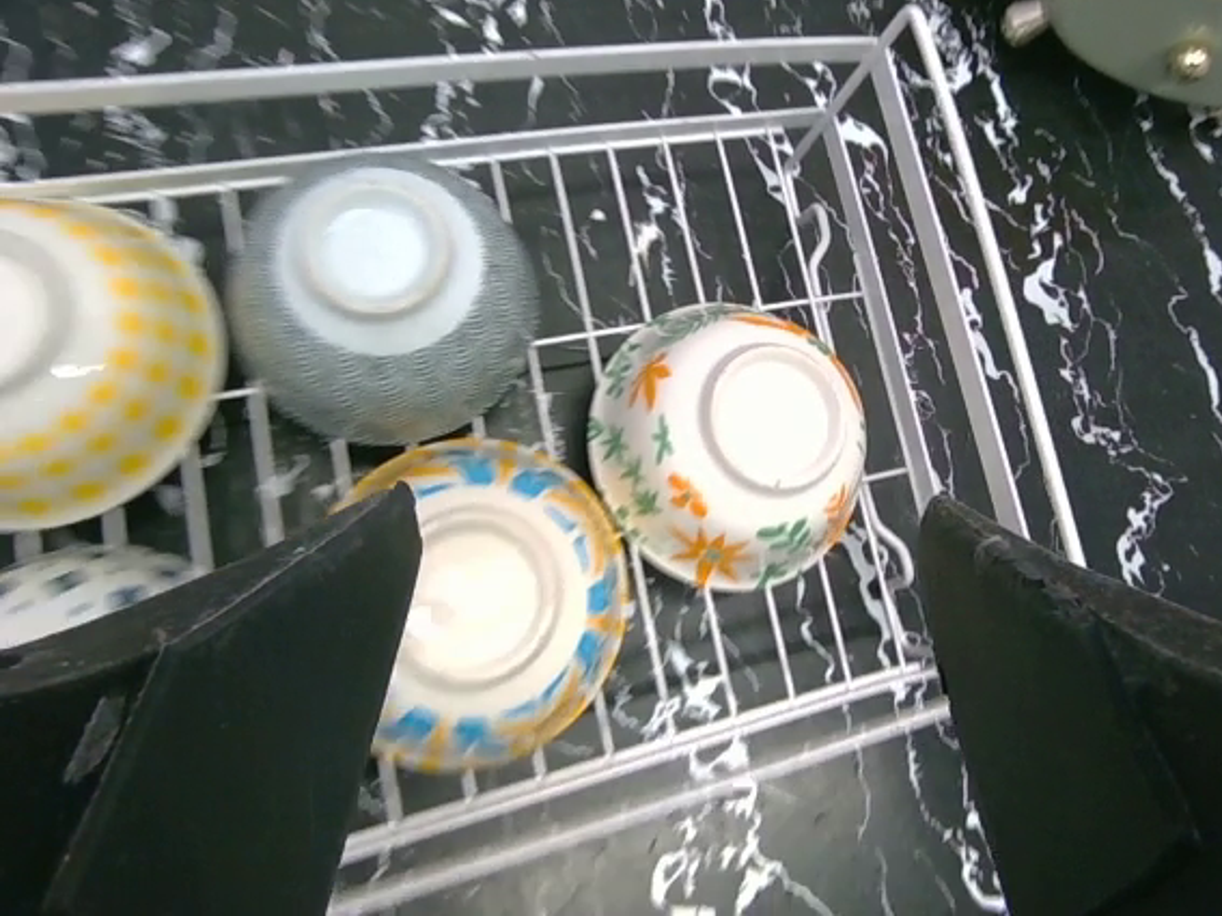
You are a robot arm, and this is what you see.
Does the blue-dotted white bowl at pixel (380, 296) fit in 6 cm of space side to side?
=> No
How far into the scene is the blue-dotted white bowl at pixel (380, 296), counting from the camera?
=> 28.1 cm
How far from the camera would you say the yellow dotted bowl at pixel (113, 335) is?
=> 26.8 cm
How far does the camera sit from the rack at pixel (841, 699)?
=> 38.3 cm
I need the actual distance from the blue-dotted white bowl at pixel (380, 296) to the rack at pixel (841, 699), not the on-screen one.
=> 26.4 cm
